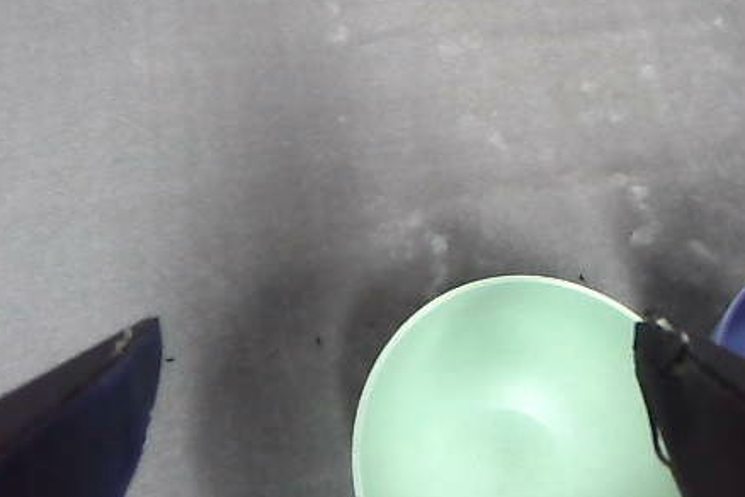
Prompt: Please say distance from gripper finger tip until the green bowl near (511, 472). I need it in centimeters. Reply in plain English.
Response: Straight-line range from the fingertips to the green bowl: 26.4 cm.

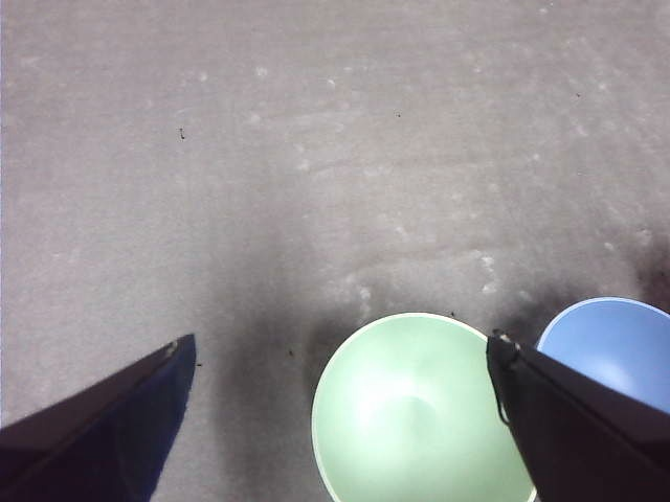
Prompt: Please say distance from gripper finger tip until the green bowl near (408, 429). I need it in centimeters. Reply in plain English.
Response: Straight-line range from the fingertips to the green bowl: 26.6 cm.

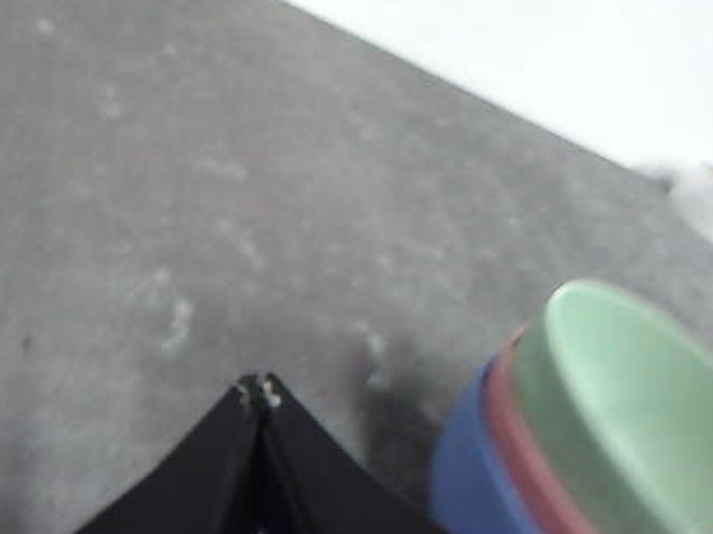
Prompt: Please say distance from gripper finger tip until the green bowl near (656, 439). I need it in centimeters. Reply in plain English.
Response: Straight-line range from the fingertips to the green bowl near (656, 439): 30.7 cm.

